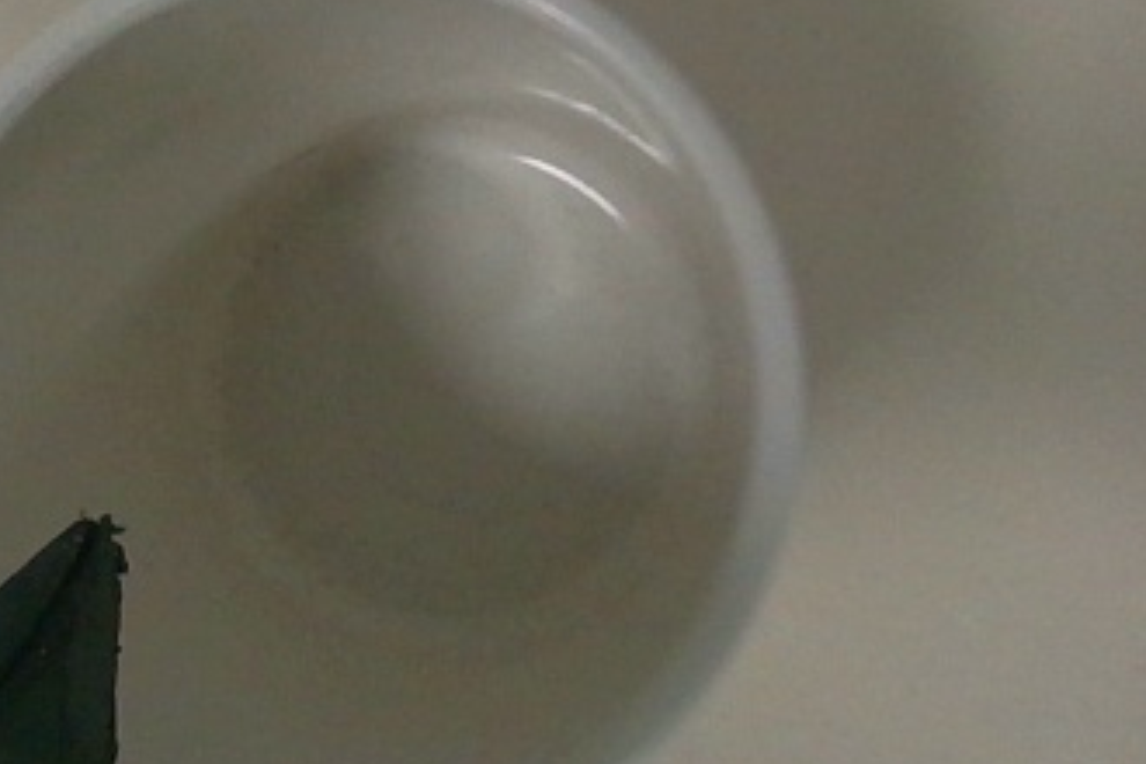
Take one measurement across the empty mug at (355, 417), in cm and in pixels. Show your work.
True size ≈ 9.3 cm
Edge pixels: (21, 77), (663, 731)
Apparent size = √((663 − 21)² + (731 − 77)²) = 916 px
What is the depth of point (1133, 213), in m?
0.21
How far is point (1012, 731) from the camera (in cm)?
20.1
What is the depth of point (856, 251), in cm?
21.1
